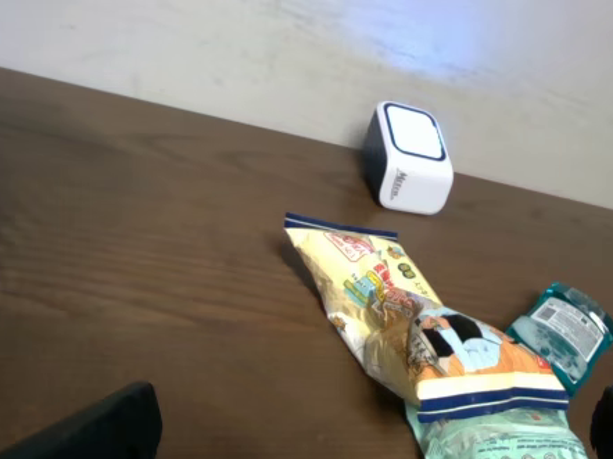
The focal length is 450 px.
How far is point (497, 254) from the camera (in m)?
0.526
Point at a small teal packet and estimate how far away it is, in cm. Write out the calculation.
Position in the image: (566, 327)
Edges: (537, 304), (596, 360)
Apparent span = √((596 − 537)² + (360 − 304)²) = 81 px
Physical span ≈ 6.5 cm
Depth = focal length × physical span ÷ apparent span = 450 × 6.5 ÷ 81 = 36.1 cm
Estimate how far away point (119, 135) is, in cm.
44.5
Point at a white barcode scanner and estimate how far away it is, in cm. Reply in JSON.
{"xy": [408, 171], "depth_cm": 48.9}
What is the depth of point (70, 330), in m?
0.261
